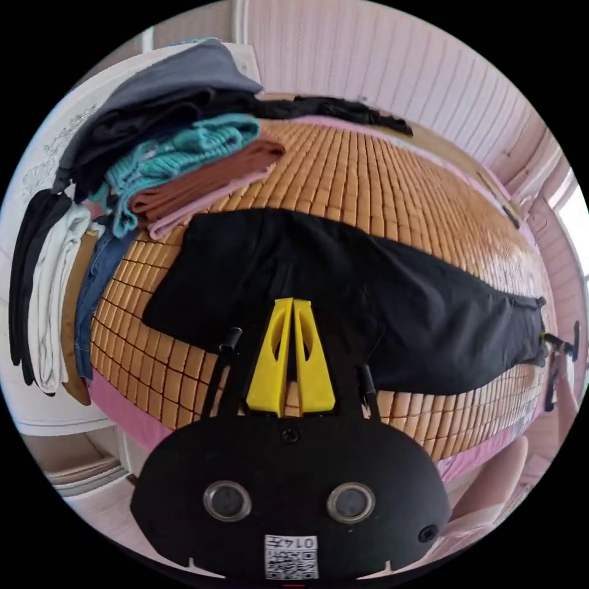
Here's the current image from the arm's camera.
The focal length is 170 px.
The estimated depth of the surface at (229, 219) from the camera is 26 centimetres.
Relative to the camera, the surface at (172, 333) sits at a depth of 20 centimetres.
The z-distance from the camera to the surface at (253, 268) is 23 centimetres.
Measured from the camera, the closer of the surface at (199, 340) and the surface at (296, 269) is the surface at (199, 340).
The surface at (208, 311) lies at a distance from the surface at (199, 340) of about 4 centimetres.
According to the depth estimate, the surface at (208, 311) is 21 centimetres from the camera.
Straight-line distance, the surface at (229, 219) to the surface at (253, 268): 11 centimetres.
